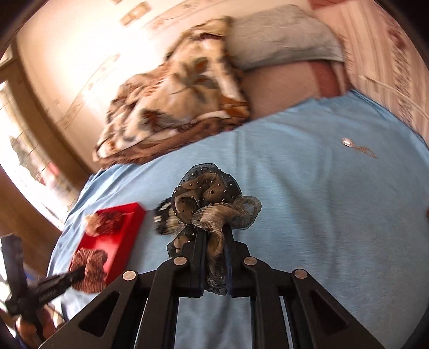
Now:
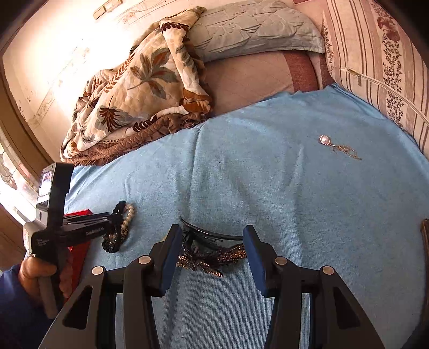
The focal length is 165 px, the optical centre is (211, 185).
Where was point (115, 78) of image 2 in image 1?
[155, 83]
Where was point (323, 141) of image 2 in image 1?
[347, 143]
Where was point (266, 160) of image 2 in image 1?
[302, 159]
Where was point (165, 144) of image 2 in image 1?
[208, 145]
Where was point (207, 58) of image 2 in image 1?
[243, 67]
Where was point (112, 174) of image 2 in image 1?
[155, 172]
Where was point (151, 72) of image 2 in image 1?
[192, 79]
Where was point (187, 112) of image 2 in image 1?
[226, 116]
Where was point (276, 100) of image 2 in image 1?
[305, 107]
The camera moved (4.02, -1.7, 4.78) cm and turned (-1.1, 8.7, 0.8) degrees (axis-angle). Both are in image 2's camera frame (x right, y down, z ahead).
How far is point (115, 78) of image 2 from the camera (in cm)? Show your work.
In image 1: (155, 83)
Lens distortion: too large to triangulate
Estimated depth: about 37.4 cm
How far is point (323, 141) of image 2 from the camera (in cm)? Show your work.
In image 1: (347, 143)
Lens distortion: too large to triangulate
Estimated depth: about 21.7 cm
